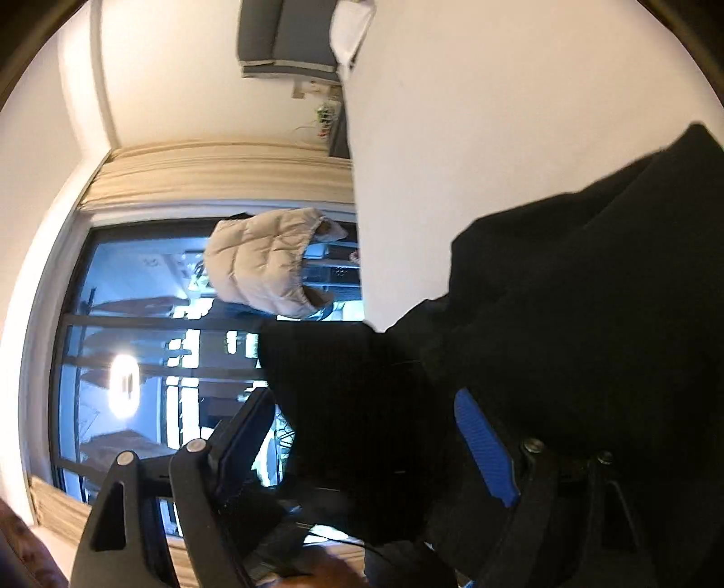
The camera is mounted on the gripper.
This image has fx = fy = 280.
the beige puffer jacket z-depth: 116.0 cm
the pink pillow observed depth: not in the image
